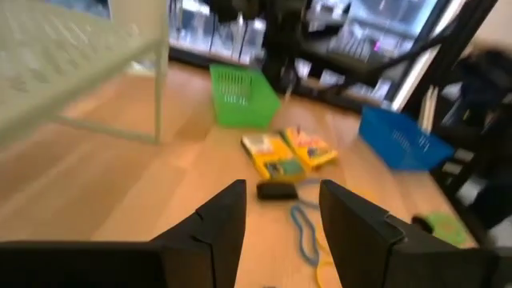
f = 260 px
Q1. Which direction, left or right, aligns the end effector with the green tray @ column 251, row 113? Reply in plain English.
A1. Relative to my fingers, the green tray @ column 251, row 113 is on my left.

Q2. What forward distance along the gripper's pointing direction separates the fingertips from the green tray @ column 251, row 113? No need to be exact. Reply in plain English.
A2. The forward distance from the fingertips along the approach axis to the green tray @ column 251, row 113 is 35 centimeters.

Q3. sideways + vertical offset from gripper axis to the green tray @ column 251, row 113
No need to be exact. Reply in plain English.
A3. The sideways and vertical offset from the gripper's axis to the green tray @ column 251, row 113 is 2 centimeters left and 4 centimeters down.

